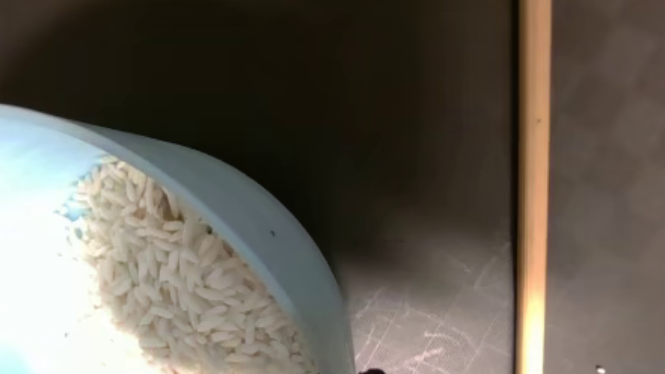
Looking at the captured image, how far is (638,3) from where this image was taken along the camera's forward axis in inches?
4.57

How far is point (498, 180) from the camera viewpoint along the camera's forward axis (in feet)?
0.409

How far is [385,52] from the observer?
12.3cm

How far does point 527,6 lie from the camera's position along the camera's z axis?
11.7 centimetres

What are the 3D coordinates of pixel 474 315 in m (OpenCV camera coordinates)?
(0.039, 0.035, 0.130)

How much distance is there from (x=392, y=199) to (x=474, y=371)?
0.054m

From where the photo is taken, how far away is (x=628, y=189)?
122 millimetres

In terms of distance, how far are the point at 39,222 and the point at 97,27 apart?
2.01 inches

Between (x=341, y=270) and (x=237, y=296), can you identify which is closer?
(x=237, y=296)

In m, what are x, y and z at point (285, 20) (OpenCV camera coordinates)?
(-0.011, -0.041, 0.124)

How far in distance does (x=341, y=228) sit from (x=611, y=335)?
0.079 m

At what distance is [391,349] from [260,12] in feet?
0.312

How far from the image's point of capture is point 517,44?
0.393ft

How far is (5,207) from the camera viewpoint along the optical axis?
0.373ft

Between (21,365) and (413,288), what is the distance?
10.3 centimetres

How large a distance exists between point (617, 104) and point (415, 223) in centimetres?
5.8

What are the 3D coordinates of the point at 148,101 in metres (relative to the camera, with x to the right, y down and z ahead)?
(-0.048, -0.022, 0.130)

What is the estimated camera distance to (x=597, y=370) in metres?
0.130

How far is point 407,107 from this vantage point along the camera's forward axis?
0.124 meters
